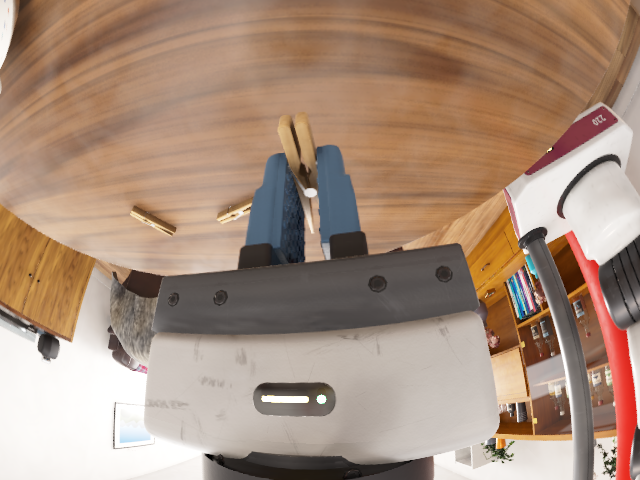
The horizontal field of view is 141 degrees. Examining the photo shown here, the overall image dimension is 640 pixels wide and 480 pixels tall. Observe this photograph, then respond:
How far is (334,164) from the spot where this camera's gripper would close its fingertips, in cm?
2.9

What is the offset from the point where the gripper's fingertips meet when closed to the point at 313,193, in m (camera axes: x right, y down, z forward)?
(0.002, 0.009, -0.004)

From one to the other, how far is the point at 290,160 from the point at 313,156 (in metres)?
0.01

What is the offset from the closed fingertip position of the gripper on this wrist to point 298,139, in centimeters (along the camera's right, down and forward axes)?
(-0.4, -0.9, -2.9)

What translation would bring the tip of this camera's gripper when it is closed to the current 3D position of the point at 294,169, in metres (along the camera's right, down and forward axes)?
(-0.006, 0.000, -0.016)

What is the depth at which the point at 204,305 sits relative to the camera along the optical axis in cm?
6.8

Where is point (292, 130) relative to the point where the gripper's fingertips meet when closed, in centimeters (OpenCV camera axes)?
(-0.6, -1.3, -3.0)

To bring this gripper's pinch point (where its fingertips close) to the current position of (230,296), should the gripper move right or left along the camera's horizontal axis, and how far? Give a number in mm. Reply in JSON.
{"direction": "left", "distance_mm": 20}

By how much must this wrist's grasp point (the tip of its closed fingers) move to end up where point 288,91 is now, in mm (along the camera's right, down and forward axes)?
(-21, -92, 62)

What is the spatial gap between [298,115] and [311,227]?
0.219 feet

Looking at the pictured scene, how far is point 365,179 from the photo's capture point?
0.908ft

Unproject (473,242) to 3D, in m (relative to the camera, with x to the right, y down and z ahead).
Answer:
(1.217, 0.020, 1.810)

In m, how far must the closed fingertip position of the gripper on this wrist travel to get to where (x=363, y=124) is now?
0.13

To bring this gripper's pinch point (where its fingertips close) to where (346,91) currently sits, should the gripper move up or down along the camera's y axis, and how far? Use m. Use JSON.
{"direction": "up", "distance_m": 0.093}

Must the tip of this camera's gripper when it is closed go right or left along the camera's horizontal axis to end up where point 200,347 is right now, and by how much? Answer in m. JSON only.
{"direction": "left", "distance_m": 0.027}

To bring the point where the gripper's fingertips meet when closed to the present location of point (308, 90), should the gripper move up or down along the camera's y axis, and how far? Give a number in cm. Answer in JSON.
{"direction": "up", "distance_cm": 9.2}

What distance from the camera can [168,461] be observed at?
2417 millimetres

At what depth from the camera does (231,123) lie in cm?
21.1

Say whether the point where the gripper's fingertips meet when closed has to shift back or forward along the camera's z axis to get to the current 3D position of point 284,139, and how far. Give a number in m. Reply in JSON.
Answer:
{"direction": "back", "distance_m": 0.030}
